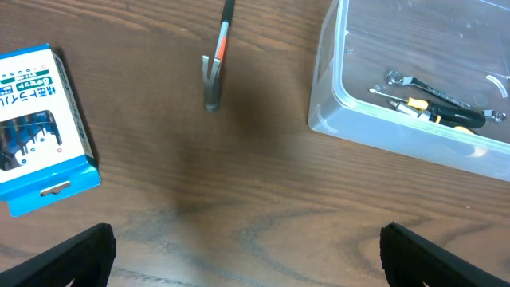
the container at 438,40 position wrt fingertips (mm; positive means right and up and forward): 261, 44, 325
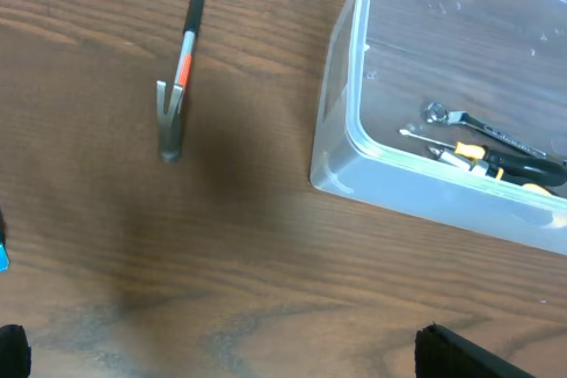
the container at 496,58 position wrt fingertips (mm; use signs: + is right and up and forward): 257, 44, 325
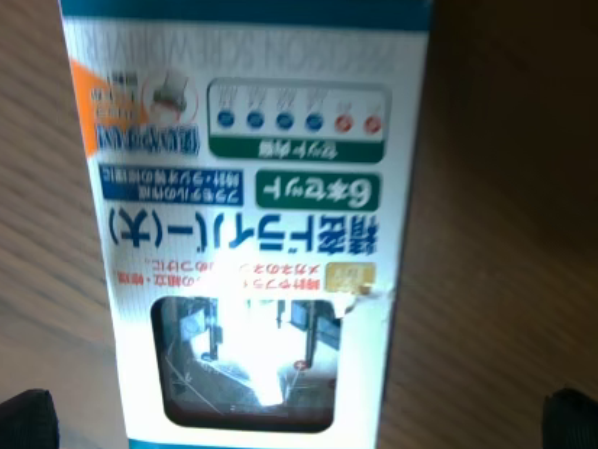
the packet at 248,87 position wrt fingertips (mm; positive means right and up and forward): -13, 58, 33
